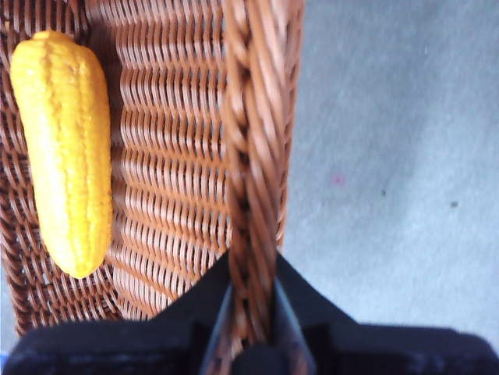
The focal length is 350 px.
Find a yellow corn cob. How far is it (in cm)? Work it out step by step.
Pixel: (58, 80)
Opposite edges: (48, 32), (95, 268)
Size in pixels = sqrt((95 - 48)**2 + (268 - 32)**2) = 241 px
Physical size ~ 13.4 cm
Depth = focal length * physical size / size in pixels = 350 * 13.4 / 241 = 19.5 cm
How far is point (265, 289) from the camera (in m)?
0.098
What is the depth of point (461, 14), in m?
0.263
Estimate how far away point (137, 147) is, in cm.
20.2
